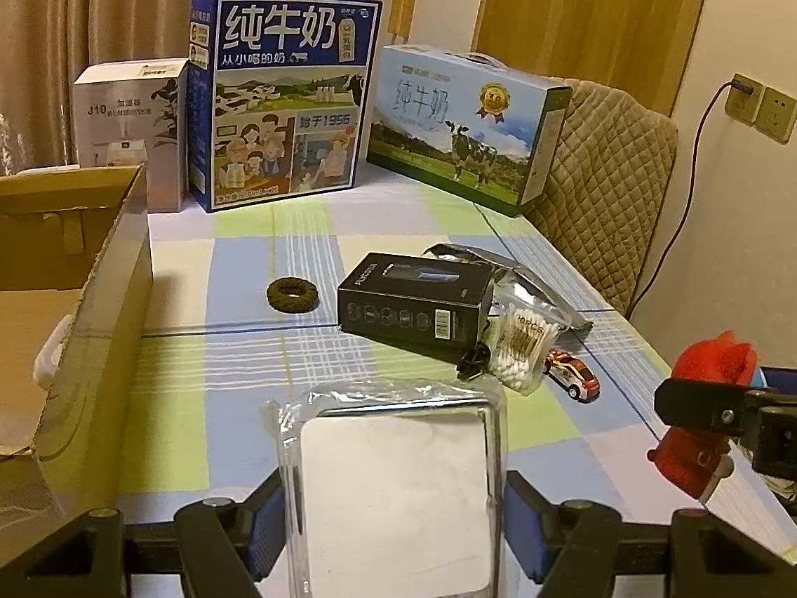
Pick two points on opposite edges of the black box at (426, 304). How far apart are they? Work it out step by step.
True span ~ 13.1 cm
Edges: (341, 283), (485, 319)
Apparent span = sqrt((485 - 341)**2 + (319 - 283)**2) = 148 px
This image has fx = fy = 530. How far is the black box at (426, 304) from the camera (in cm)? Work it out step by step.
Distance from the camera = focal length * true span / apparent span = 530 * 13.1 / 148 = 46.9 cm
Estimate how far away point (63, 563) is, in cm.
7.4
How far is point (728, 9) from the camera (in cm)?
74.1
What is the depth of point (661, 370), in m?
0.511
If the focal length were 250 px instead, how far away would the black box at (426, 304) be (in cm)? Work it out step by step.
Distance from the camera = focal length * true span / apparent span = 250 * 13.1 / 148 = 22.1 cm
